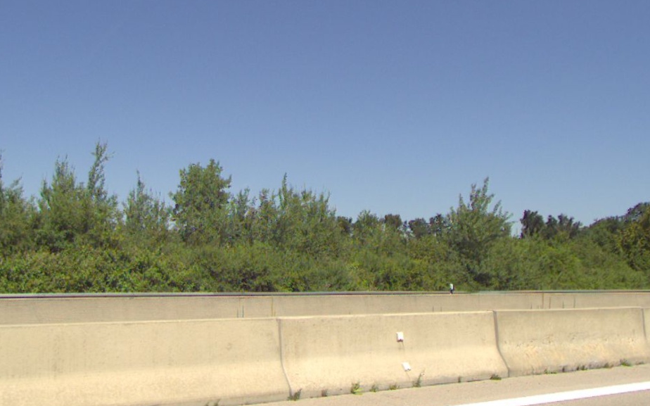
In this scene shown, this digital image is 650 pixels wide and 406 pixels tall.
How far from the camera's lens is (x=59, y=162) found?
3830 cm

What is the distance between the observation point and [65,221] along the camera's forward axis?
32349 millimetres

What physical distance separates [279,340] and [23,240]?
25488 millimetres

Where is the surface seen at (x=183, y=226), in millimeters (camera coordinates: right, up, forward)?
(-7955, -1267, 38224)

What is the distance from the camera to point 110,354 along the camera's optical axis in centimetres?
627

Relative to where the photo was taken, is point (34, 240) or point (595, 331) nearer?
point (595, 331)

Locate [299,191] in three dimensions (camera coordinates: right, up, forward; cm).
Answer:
(-180, 78, 4695)

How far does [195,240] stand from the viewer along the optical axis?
38.5 m

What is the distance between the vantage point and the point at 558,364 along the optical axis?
10.0 meters

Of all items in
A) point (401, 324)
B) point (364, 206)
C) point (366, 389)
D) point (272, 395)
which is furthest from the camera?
point (364, 206)

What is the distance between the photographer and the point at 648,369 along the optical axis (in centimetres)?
991

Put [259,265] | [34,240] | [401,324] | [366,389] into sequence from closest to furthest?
[366,389]
[401,324]
[34,240]
[259,265]

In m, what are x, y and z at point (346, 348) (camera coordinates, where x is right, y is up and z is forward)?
(0.23, -1.62, 8.04)

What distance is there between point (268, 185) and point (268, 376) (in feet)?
124

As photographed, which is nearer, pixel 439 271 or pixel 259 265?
pixel 259 265

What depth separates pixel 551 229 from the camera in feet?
194

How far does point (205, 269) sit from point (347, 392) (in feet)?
89.4

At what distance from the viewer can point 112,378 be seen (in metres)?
6.18

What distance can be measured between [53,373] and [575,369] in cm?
696

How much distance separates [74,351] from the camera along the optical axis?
6.08 meters

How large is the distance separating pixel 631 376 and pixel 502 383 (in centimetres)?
204

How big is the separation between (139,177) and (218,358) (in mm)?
37561

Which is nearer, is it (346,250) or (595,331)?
(595,331)
